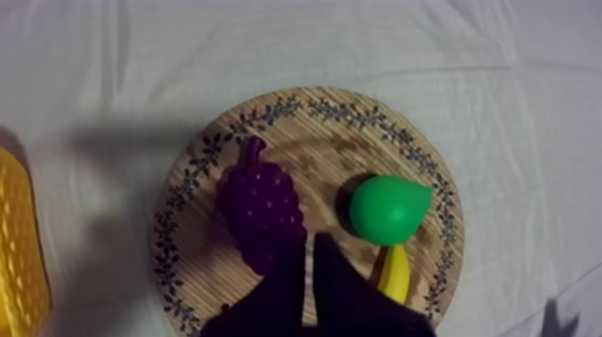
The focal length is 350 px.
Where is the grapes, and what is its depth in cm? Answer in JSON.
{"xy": [262, 211], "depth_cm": 27.8}
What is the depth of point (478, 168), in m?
0.380
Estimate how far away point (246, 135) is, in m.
0.324
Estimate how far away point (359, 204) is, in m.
0.306
